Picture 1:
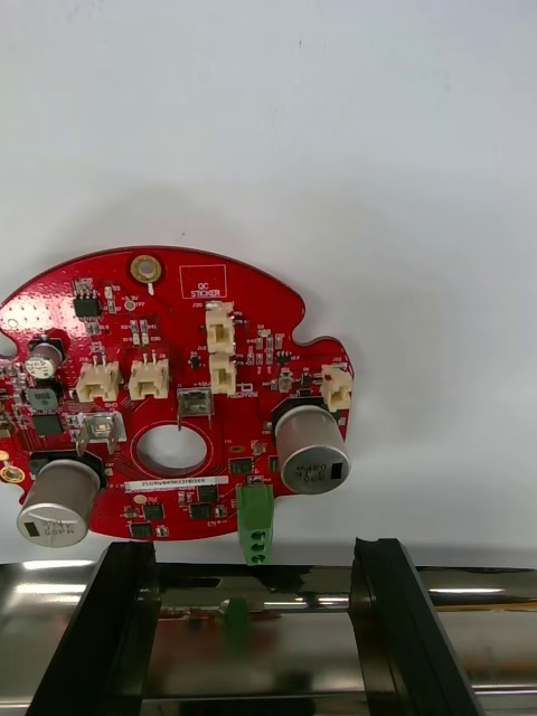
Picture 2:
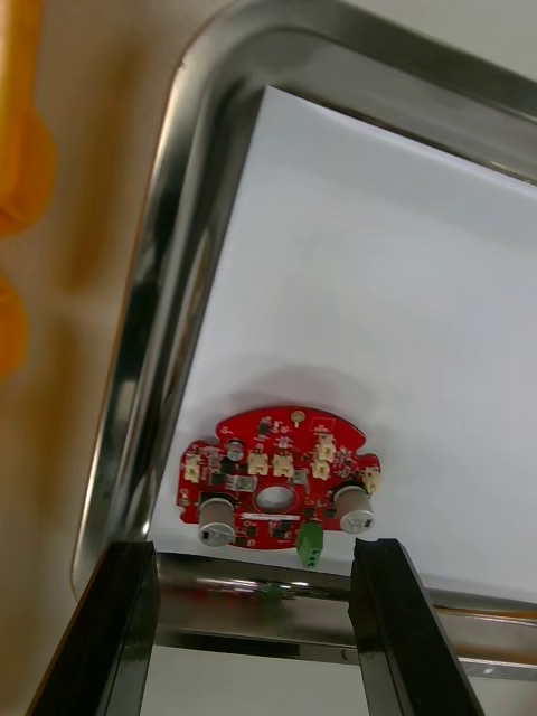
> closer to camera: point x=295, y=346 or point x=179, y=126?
Point x=179, y=126.
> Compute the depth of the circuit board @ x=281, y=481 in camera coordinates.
20.0 centimeters.
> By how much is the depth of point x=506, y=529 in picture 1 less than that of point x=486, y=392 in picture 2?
6.5 centimeters.
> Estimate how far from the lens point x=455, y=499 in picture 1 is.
13.8 centimeters.
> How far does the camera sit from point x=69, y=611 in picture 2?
22.1 centimeters.
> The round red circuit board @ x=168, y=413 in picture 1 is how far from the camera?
10.8 centimeters.
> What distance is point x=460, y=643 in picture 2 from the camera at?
23.2 centimeters.
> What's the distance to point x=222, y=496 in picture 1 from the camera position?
12.4 centimeters.
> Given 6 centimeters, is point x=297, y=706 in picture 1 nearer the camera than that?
Nope.
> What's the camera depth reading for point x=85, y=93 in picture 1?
9.1 centimeters.
